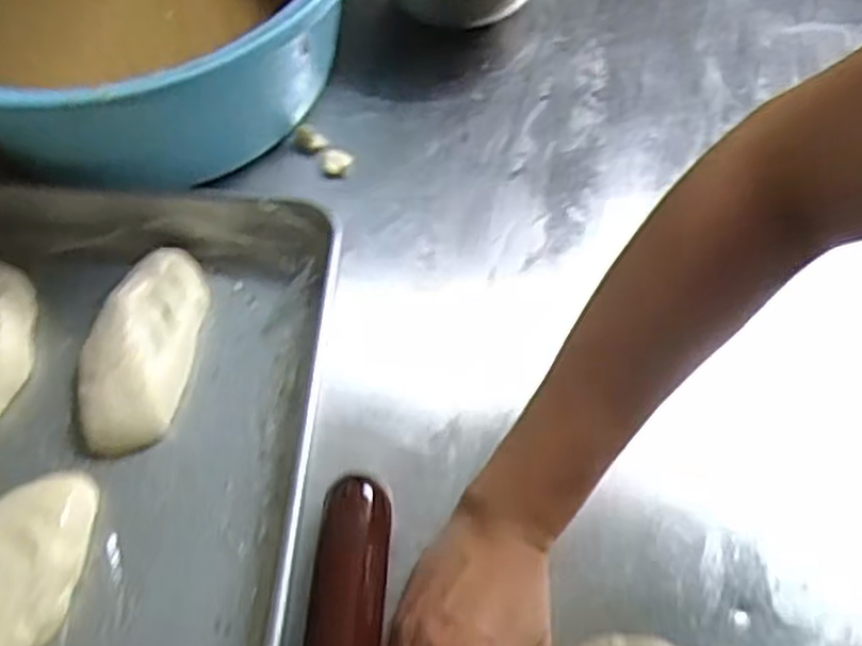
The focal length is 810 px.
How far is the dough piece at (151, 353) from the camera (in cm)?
51.1
